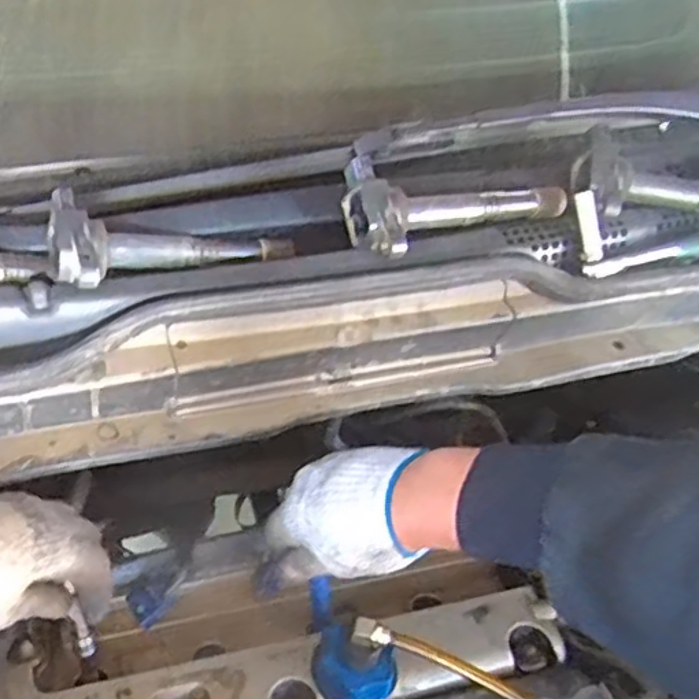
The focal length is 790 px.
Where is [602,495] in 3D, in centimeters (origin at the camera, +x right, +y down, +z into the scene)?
(12.4, 7.3, 40.2)

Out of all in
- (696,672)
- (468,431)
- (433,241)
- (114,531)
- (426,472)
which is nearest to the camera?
(696,672)

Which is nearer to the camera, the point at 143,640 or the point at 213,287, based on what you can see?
the point at 213,287

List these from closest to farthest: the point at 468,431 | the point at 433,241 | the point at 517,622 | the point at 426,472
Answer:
the point at 426,472 → the point at 433,241 → the point at 517,622 → the point at 468,431

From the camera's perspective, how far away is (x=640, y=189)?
2.107ft

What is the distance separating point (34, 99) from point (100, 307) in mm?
194

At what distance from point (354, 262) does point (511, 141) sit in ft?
0.668

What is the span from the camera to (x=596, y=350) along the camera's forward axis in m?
0.657

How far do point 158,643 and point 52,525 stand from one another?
180 millimetres

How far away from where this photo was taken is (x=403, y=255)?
55.1 cm

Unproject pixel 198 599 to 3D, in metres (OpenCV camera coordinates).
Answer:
(-0.125, 0.206, 0.625)

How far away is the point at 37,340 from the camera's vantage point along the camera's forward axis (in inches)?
19.72

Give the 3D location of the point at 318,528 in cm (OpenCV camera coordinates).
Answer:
(-2.1, 12.0, 51.9)

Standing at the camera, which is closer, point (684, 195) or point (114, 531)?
point (684, 195)

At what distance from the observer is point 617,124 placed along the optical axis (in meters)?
0.709

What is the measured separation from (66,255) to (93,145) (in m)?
0.168

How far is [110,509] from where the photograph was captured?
1.270 m

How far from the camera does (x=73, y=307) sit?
50.4 centimetres

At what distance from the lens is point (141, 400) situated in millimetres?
533

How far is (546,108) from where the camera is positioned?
662 mm

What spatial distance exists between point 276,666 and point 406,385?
0.234 meters

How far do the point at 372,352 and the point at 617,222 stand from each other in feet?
0.688
